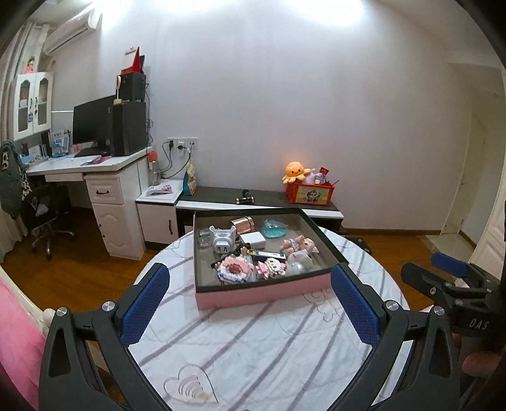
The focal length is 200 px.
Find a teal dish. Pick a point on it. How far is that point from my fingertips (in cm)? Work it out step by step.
Where the fingertips would meet: pixel (247, 259), depth ≈ 13.1 cm
Teal dish: pixel (274, 228), depth ≈ 48.8 cm
Ahead = object depth - fingertip depth = 48.8 - 13.1 = 35.7 cm
Right of the fingertips ≈ 6.7 cm
Down from the fingertips ≈ 1.7 cm
Straight-line distance = √(ahead² + right² + down²) = √(35.7² + 6.7² + 1.7²) = 36.4 cm
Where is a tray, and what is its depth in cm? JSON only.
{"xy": [259, 292], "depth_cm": 29.0}
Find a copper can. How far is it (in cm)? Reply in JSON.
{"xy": [243, 225], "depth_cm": 44.9}
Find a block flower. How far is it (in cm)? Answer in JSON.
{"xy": [236, 270], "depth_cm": 29.6}
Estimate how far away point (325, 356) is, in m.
0.210
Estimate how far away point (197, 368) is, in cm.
18.6
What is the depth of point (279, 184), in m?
1.577
